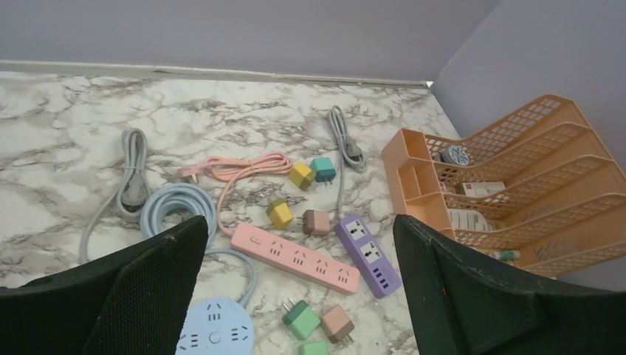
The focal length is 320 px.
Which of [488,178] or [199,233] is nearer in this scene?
[199,233]

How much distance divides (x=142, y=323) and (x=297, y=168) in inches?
21.16

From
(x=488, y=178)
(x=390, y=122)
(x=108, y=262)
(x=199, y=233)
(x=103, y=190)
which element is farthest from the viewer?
(x=390, y=122)

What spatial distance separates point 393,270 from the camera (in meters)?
0.592

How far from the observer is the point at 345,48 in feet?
2.696

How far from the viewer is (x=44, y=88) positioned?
1.861ft

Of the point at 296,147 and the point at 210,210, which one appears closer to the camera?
the point at 210,210

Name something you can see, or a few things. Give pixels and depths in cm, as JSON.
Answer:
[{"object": "green plug", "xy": [301, 319], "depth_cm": 49.1}, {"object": "pink strip", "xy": [295, 259], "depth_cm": 53.8}]

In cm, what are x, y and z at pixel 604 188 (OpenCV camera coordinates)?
(55.7, 1.3, 61.0)

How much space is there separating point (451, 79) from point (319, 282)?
80.6 cm

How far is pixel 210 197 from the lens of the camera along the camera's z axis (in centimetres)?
52.7

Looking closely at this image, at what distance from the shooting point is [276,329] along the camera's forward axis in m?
0.496

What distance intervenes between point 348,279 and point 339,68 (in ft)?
1.902

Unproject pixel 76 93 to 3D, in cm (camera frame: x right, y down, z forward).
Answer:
(-44.2, -16.2, 58.3)

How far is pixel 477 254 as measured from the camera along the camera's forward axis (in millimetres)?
96

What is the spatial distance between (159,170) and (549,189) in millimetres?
798

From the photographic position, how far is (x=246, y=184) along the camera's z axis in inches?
24.02

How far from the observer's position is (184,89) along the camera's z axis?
2.223 feet
